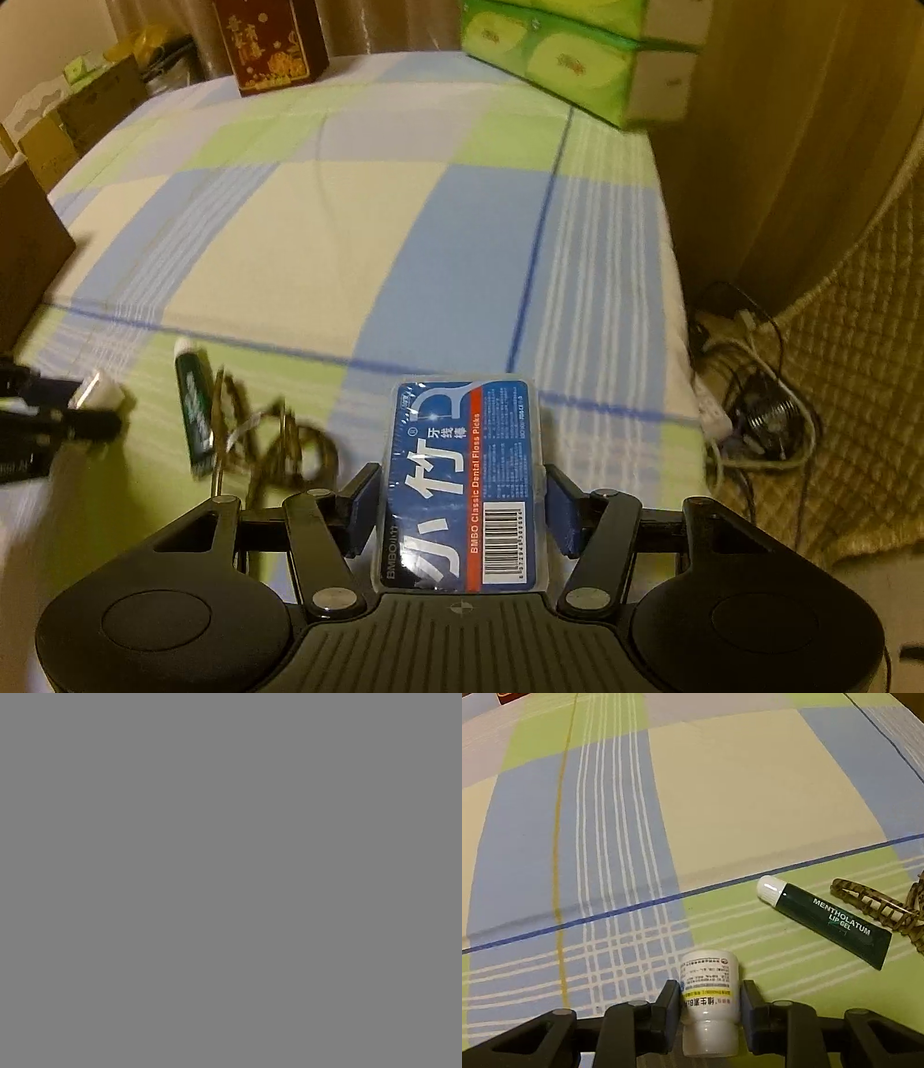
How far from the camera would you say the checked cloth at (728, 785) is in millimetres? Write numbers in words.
Two hundred fifty-five millimetres
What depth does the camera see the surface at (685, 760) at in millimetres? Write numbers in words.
Two hundred seventy-four millimetres
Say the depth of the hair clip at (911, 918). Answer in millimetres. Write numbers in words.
One hundred sixty-nine millimetres
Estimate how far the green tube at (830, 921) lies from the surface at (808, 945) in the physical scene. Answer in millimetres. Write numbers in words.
Nineteen millimetres
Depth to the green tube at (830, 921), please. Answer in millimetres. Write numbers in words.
One hundred eighty millimetres
